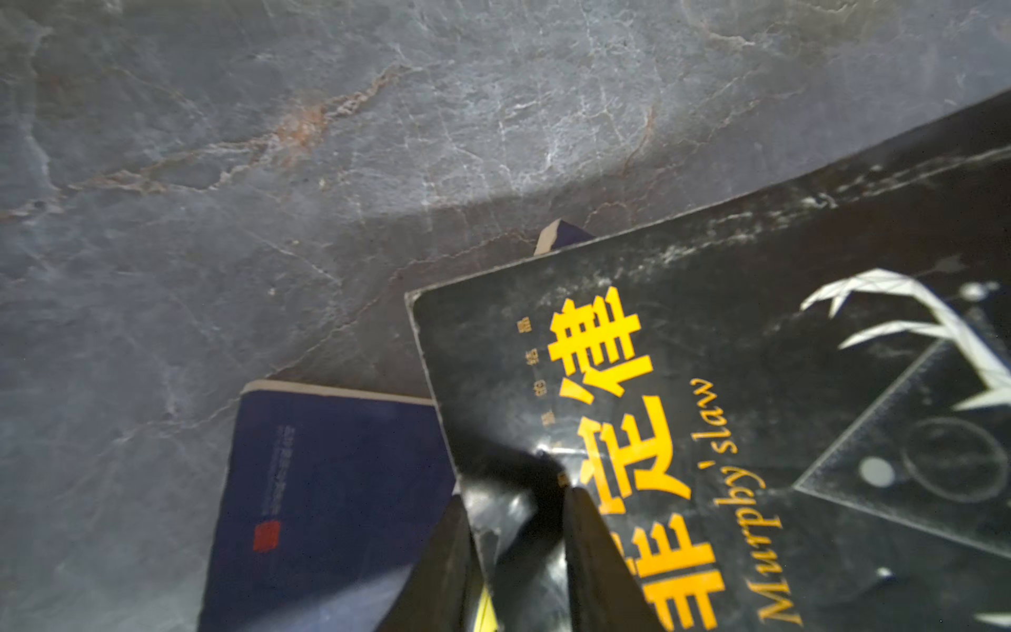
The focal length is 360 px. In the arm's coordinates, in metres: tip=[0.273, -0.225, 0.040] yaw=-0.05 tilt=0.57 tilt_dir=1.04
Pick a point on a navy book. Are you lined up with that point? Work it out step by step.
Navy book: pixel (338, 488)
Where the gripper would land: (509, 516)
Offset right in the picture ~ -0.044 m
Offset up in the picture ~ 0.004 m
Picture right, in the arm's axes = (cos(yaw), sin(yaw)) = (cos(-0.05), sin(-0.05)) = (0.999, -0.050)
Picture up, in the arm's axes = (-sin(yaw), cos(yaw)) = (0.050, 0.999)
Move = offset right * picture right + offset up * picture up = -0.044 * (0.999, -0.050) + 0.004 * (0.050, 0.999) = (-0.044, 0.006) m
New position = tip + move = (0.273, -0.225) + (-0.044, 0.006) = (0.229, -0.219) m
Distance to move = sqrt((-0.044)**2 + 0.006**2) = 0.044 m
Lined up (within 0.02 m)? 0.044 >= 0.02, so no
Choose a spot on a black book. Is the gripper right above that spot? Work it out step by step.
Black book: pixel (745, 365)
Where the gripper would land: (509, 516)
Offset right in the picture ~ 0.059 m
Offset up in the picture ~ 0.037 m
Picture right, in the arm's axes = (cos(yaw), sin(yaw)) = (cos(-0.05), sin(-0.05)) = (0.999, -0.050)
Picture up, in the arm's axes = (-sin(yaw), cos(yaw)) = (0.050, 0.999)
Move = offset right * picture right + offset up * picture up = 0.059 * (0.999, -0.050) + 0.037 * (0.050, 0.999) = (0.061, 0.034) m
New position = tip + move = (0.273, -0.225) + (0.061, 0.034) = (0.334, -0.191) m
Distance to move = sqrt(0.061**2 + 0.034**2) = 0.070 m
Lined up (within 0.02 m)? 0.070 >= 0.02, so no
